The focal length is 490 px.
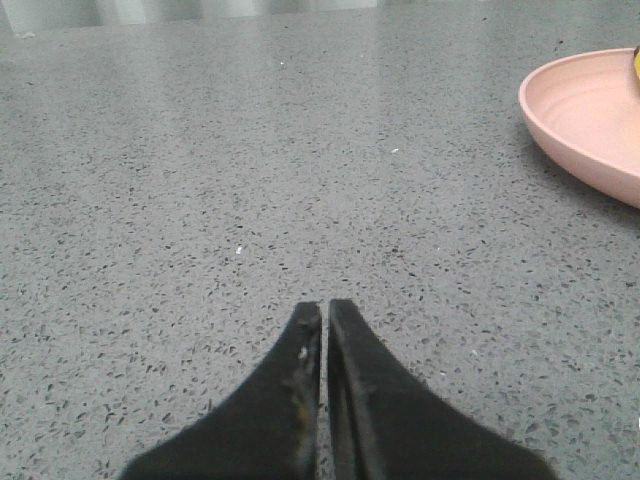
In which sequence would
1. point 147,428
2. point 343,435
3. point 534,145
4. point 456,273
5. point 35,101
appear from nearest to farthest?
point 343,435 → point 147,428 → point 456,273 → point 534,145 → point 35,101

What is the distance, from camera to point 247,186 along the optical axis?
0.895ft

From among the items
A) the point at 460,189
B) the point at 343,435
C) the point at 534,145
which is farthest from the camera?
the point at 534,145

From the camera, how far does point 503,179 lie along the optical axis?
0.263m

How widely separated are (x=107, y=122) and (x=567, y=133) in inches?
12.10

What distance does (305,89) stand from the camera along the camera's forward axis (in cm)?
39.8

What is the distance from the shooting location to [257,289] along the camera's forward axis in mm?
203

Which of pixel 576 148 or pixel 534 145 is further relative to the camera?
pixel 534 145

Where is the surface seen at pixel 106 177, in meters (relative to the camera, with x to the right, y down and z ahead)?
(-0.126, -0.025, 0.291)

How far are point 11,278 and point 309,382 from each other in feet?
0.636

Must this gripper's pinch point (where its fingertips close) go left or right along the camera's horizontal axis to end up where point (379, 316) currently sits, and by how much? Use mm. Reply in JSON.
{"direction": "right", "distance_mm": 23}

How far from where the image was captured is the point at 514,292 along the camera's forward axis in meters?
0.194

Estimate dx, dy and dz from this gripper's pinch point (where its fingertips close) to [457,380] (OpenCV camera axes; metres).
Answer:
(0.045, 0.020, 0.046)

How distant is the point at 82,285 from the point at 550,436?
184 mm

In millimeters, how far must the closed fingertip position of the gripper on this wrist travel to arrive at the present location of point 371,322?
72

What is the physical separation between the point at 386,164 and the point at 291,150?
6.1cm

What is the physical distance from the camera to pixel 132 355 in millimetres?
178

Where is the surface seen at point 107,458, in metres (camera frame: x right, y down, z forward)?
(-0.063, 0.070, 0.147)

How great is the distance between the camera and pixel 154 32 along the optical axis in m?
0.583

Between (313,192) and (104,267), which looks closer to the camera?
(104,267)

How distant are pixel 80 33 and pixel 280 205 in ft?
1.587

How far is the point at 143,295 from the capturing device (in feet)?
0.670

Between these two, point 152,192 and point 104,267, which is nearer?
point 104,267

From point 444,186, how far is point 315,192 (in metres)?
0.068

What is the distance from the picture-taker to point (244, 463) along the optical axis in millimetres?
52

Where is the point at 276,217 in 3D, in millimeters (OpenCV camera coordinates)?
(-22, -1, 247)

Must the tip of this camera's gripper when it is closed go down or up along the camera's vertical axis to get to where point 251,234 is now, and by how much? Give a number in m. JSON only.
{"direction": "up", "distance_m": 0.026}
